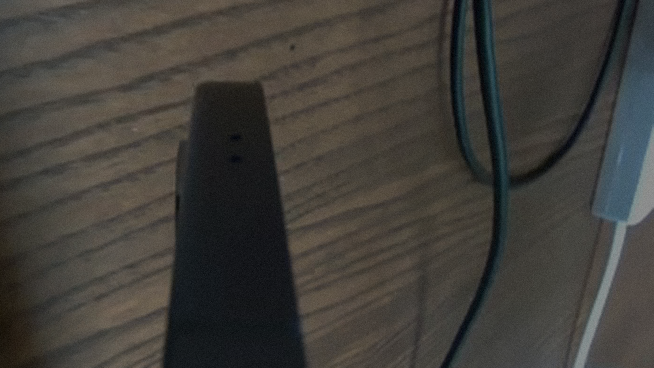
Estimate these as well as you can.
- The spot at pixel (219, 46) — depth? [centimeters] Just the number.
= 15.7
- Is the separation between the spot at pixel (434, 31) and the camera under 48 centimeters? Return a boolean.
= True
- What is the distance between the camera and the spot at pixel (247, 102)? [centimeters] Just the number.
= 9.8
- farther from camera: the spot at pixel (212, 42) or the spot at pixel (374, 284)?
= spot at pixel (374, 284)
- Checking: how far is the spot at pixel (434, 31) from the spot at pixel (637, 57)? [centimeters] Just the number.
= 22.2
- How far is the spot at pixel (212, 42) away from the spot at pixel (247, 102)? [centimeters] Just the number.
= 6.3
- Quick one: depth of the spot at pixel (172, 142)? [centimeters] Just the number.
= 15.2
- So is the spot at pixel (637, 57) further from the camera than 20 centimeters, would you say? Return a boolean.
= True
